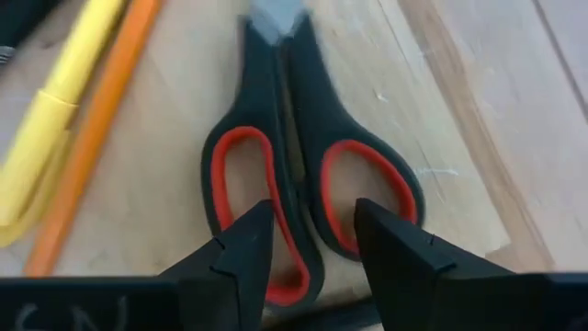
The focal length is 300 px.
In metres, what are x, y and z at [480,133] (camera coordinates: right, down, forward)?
(0.070, -0.012, 0.110)

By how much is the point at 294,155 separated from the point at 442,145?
55mm

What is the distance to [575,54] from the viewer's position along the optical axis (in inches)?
4.16

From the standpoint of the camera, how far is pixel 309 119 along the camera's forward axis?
10.7cm

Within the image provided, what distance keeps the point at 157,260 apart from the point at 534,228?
14.3cm

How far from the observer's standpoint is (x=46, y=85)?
0.10 meters

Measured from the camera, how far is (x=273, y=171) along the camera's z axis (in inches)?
4.19

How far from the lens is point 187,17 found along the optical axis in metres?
0.11

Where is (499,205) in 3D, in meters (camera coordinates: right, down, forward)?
(0.078, 0.015, 0.111)

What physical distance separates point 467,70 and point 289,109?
0.07 metres

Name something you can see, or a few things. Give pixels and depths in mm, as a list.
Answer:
- red-handled scissors (314, 138): 106 mm

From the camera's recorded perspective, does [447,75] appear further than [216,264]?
Yes

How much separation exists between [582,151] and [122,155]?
0.17m

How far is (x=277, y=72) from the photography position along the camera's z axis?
4.24 inches

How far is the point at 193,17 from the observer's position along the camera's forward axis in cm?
10.9

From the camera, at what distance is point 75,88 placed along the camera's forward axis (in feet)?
0.35

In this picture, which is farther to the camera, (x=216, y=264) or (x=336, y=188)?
(x=336, y=188)
